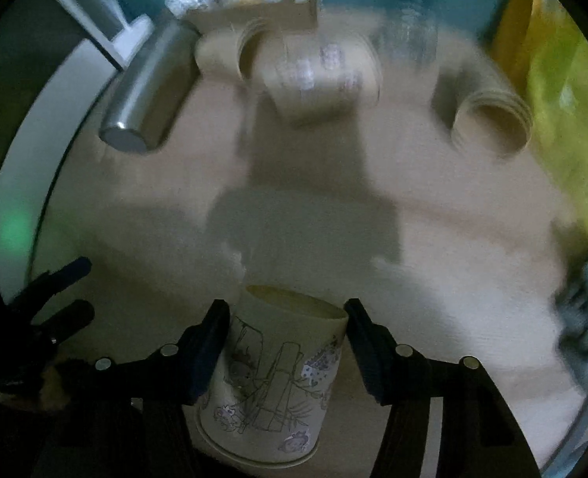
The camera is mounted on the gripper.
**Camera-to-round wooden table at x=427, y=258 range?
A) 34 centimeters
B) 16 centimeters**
B

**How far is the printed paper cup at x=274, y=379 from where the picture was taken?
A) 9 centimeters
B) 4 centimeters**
A

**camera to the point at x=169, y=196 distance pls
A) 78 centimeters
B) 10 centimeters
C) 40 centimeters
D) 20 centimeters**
D

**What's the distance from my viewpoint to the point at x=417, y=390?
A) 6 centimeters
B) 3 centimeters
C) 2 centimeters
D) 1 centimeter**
A

